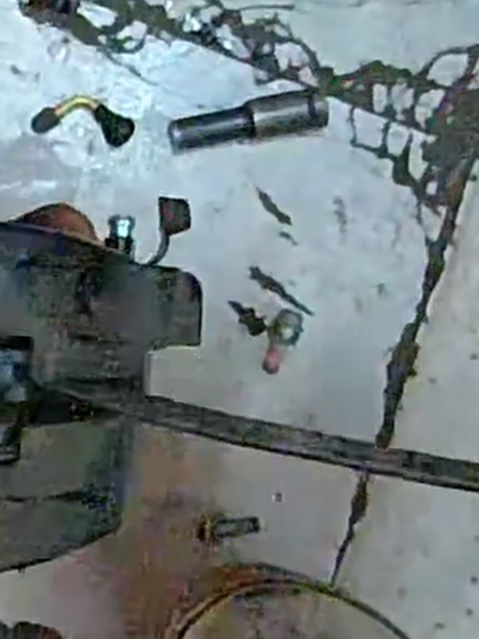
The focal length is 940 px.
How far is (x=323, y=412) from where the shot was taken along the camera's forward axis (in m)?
0.491

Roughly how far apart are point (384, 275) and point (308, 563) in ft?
0.490

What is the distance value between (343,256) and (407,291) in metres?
0.038

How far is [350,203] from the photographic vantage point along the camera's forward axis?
48.8cm

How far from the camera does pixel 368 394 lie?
1.616ft

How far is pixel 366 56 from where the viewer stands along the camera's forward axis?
1.587 ft

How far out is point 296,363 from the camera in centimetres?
48.8

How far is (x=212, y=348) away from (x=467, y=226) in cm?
15.0

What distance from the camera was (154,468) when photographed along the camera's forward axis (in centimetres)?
49.2

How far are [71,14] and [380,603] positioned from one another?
1.109 feet

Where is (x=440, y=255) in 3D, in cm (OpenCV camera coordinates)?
(10.6, -3.5, 50.0)

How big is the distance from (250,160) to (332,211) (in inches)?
2.01

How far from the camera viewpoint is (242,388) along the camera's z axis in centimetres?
48.6

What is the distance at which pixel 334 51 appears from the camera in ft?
1.574

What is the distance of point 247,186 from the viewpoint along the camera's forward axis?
1.568ft

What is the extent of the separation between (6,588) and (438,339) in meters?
0.252

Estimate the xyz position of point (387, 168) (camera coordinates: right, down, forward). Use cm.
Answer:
(7.8, -8.0, 49.0)

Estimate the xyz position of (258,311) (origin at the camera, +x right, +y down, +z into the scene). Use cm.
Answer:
(0.9, -0.5, 48.4)
